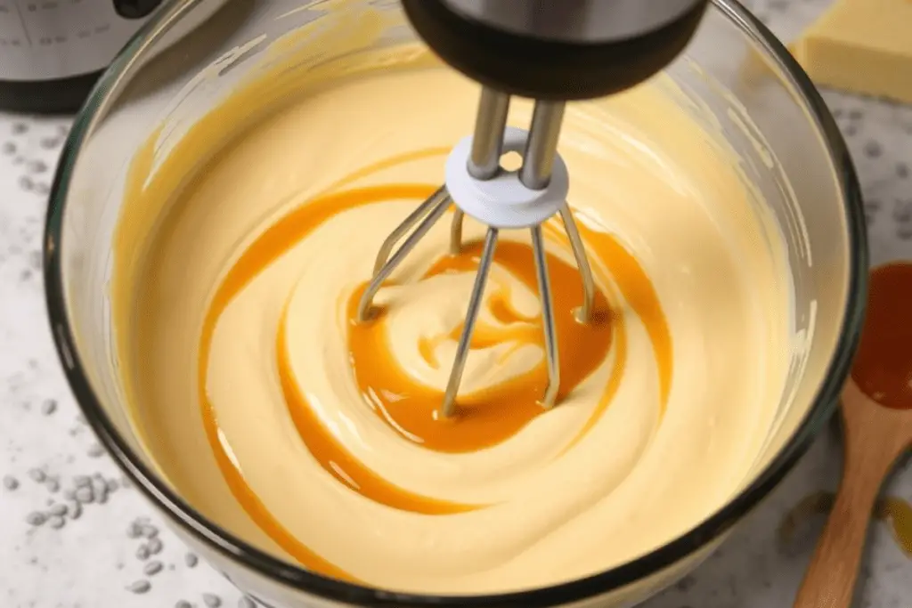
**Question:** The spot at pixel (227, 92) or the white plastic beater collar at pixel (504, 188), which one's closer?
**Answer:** The white plastic beater collar at pixel (504, 188)

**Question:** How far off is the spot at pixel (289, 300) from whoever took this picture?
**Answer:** Roughly 16.6 inches

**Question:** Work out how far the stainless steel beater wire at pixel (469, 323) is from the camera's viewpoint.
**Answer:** Roughly 14.9 inches

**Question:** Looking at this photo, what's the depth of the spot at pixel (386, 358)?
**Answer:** Roughly 16.2 inches

